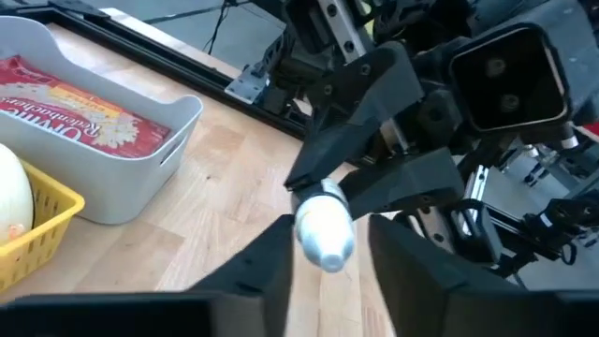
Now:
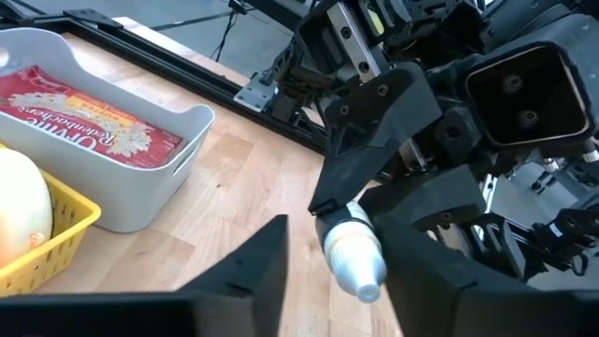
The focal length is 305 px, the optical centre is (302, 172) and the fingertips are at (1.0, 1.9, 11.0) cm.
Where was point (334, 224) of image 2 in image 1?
[306, 197]
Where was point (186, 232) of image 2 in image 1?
[175, 224]
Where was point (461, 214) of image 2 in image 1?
[441, 198]
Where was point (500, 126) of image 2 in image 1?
[482, 111]
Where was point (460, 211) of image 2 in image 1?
[440, 194]
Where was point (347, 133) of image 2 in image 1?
[330, 113]
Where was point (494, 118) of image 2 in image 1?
[473, 101]
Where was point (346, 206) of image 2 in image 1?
[321, 181]
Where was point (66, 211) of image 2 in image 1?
[49, 202]
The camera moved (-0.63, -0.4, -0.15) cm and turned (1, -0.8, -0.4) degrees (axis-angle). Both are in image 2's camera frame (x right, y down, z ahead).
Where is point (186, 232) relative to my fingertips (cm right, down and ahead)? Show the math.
Same point in image 1: (175, 224)
Lens distortion: small
Without the rotation = (175, 224) rotated by (-1, 0.8, 0.4) degrees = (179, 228)
Shift in x = 179 - 186 = -7 px, too small to triangulate
Depth ≈ 28.8 cm
Right of the camera = (x - centre x) × depth / focal length = (186 - 302) × 28.8 / 305 = -11.0 cm
Down from the camera = (y - centre y) × depth / focal length = (232 - 172) × 28.8 / 305 = 5.7 cm
From the fingertips = (right, down, depth) - fingertips = (-11.0, 5.7, 28.8) - (1.0, 1.9, 11.0) = (-12.0, 3.8, 17.8) cm
Between the fingers? no
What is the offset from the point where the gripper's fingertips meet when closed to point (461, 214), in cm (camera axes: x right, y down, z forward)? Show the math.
Same point in image 1: (441, 198)
Lens distortion: small, but there's too little parallax to triangulate reliably
Depth ≈ 14.3 cm
Right of the camera = (x - centre x) × depth / focal length = (461 - 302) × 14.3 / 305 = 7.5 cm
Down from the camera = (y - centre y) × depth / focal length = (214 - 172) × 14.3 / 305 = 2.0 cm
From the fingertips = (right, down, depth) - fingertips = (7.5, 2.0, 14.3) - (1.0, 1.9, 11.0) = (6.5, 0.1, 3.3) cm
Between the fingers? no
